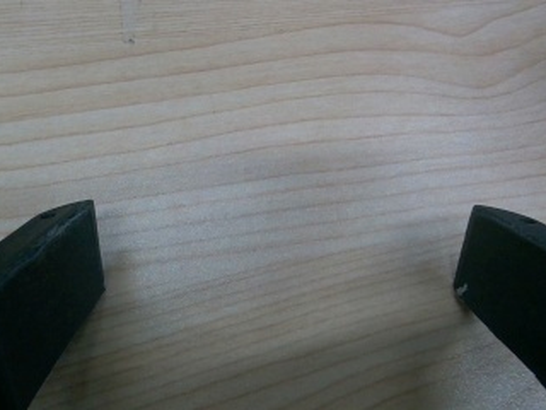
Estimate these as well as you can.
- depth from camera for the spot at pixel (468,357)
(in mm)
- 98 millimetres from the camera.
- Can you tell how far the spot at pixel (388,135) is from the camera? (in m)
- Close to 0.122 metres.
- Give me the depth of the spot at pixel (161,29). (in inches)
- The spot at pixel (161,29) sits about 5.3 inches away.
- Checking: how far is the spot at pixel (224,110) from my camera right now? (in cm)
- Estimated at 12.2 centimetres.
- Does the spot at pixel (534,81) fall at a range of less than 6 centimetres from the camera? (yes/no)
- No.
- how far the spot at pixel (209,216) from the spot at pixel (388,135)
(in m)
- Around 0.063 metres.
